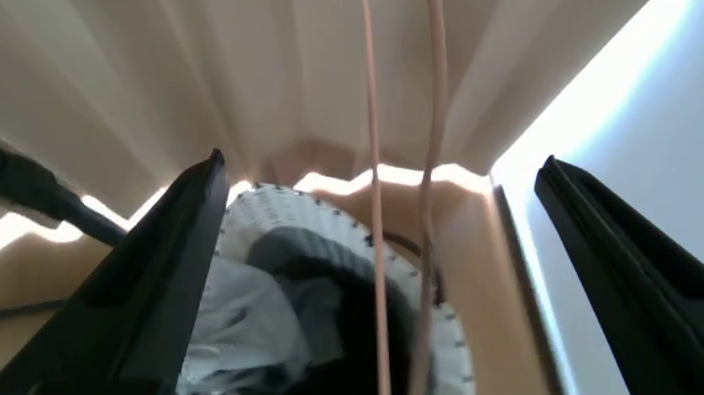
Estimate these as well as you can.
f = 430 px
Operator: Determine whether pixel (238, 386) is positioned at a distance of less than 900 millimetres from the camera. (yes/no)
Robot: yes
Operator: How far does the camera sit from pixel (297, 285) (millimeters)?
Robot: 836 millimetres
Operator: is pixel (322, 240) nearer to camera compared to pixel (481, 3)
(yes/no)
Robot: no
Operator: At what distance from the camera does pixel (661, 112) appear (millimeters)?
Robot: 642 millimetres
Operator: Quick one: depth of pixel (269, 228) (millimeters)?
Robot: 748 millimetres
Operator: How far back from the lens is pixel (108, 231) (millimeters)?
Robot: 398 millimetres
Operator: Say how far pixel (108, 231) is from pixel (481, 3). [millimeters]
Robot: 598 millimetres
